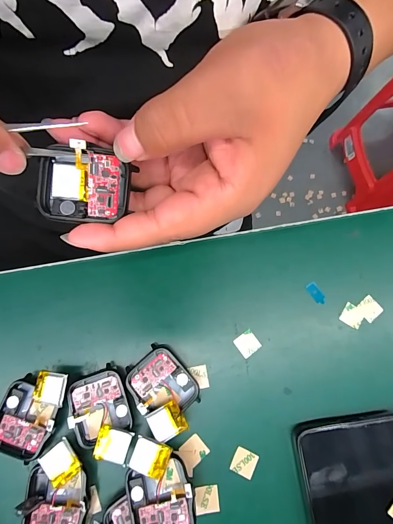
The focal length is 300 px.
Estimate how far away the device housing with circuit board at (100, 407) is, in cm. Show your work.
Edge pixels: (67, 424), (126, 395)
Actual size ≈ 4.3 cm
Size in the image = √((126 − 67)² + (424 − 395)²) = 66 px
Depth = focal length × actual size ÷ size in the image = 300 × 4.3 ÷ 66 = 19.5 cm
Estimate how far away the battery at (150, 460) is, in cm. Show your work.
Edge pixels: (132, 452), (167, 464)
Actual size ≈ 2.2 cm
Size in the image = √((167 − 132)² + (464 − 452)²) = 37 px
Depth = focal length × actual size ÷ size in the image = 300 × 2.2 ÷ 37 = 17.8 cm
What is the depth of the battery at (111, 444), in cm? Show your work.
Edge pixels: (117, 429), (108, 461)
Actual size ≈ 2.2 cm
Size in the image = √((117 − 108)² + (461 − 429)²) = 33 px
Depth = focal length × actual size ÷ size in the image = 300 × 2.2 ÷ 33 = 20.0 cm
